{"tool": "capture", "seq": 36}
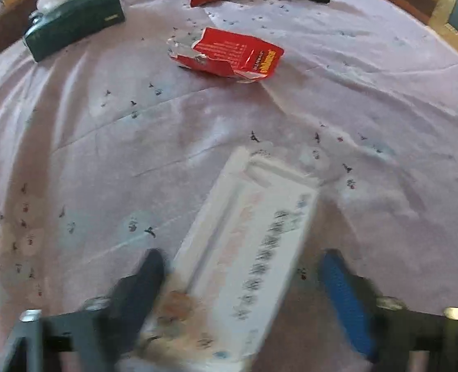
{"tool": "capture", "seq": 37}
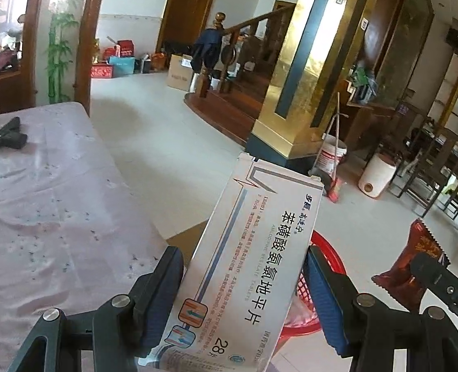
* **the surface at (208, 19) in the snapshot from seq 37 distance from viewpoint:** 433.6 cm
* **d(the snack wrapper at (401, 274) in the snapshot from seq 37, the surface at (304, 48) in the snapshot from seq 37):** 188.3 cm
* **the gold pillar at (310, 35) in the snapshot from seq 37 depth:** 154.7 cm
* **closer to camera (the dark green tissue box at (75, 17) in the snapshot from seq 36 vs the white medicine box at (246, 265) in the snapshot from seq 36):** the white medicine box
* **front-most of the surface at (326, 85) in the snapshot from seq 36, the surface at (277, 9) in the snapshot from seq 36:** the surface at (326, 85) in the snapshot from seq 36
